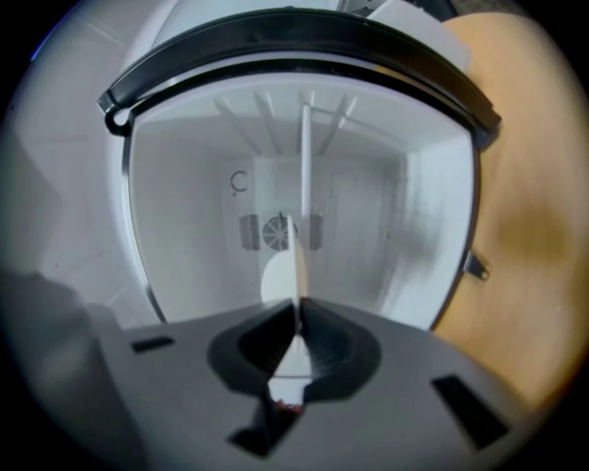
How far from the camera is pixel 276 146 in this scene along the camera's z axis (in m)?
0.218

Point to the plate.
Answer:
(297, 262)

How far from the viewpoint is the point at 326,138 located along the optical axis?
7.16 inches

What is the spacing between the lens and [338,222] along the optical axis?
310mm

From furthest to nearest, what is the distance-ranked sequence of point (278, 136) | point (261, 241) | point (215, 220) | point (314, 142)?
point (261, 241) → point (215, 220) → point (314, 142) → point (278, 136)

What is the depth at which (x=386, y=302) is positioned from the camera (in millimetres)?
267

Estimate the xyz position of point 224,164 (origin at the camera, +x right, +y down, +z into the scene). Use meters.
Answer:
(-0.162, -0.155, 0.274)

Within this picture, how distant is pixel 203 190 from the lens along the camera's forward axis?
0.739 ft

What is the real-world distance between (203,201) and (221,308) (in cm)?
23.1

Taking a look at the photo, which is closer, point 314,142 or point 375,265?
point 314,142

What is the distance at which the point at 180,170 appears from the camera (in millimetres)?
161

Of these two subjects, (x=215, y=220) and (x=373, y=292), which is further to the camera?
(x=373, y=292)

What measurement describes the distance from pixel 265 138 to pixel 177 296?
26.9cm

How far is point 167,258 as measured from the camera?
14.8 centimetres

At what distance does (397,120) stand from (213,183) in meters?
0.318

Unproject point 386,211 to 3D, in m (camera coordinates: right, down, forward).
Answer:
(0.208, -0.051, 0.288)

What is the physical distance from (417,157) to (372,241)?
21.1 centimetres

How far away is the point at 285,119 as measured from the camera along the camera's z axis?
0.130 meters
